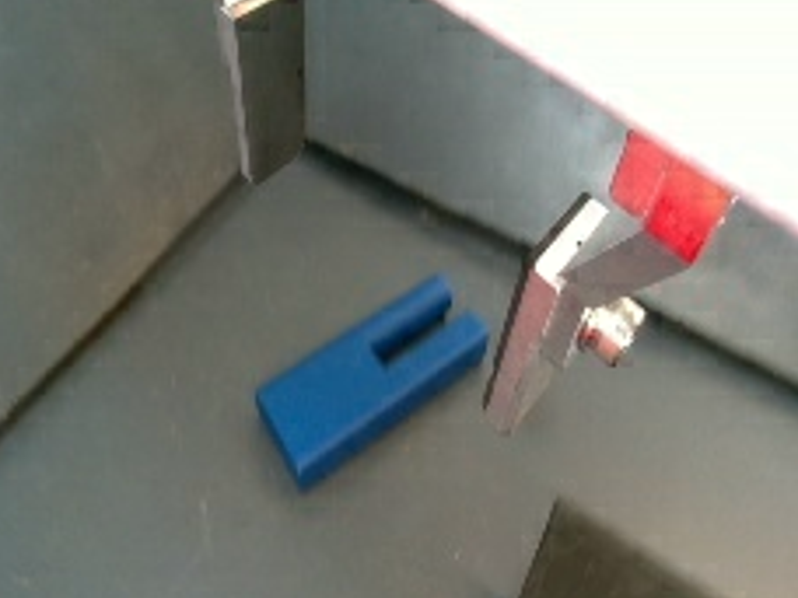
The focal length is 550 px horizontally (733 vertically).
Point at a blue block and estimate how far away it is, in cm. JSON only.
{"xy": [341, 396], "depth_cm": 22.8}
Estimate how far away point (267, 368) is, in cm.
25.4
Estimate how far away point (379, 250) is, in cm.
29.4
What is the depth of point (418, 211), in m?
0.31
